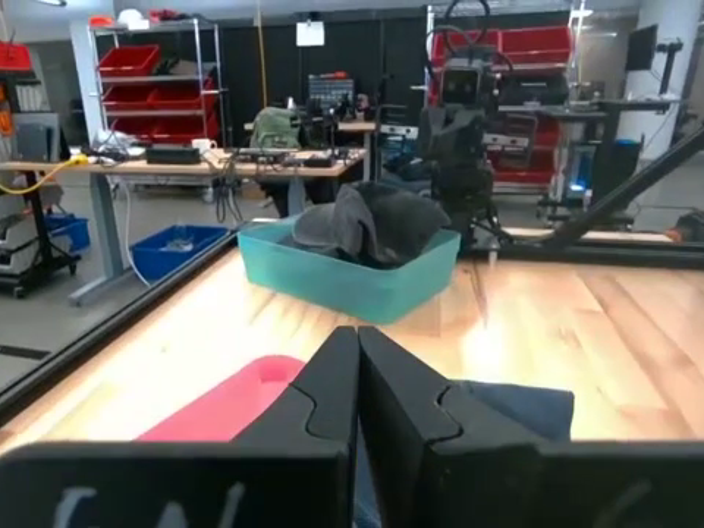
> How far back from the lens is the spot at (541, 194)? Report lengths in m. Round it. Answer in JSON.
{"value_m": 3.7}
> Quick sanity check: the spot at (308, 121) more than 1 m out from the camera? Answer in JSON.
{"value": true}
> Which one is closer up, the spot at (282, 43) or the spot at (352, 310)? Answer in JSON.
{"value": "spot at (352, 310)"}
